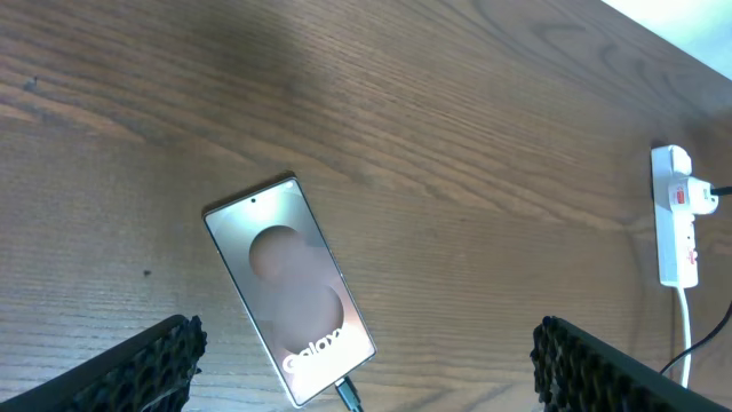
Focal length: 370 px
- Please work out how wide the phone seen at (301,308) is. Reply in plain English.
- The real-world width of the phone seen at (301,308) is close to 7.6 cm.
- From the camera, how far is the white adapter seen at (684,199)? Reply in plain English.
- From where the picture was taken, the white adapter seen at (684,199) is about 50.7 cm away.
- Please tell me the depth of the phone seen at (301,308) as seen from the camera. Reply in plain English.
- Looking through the camera, the phone seen at (301,308) is about 29.3 cm away.
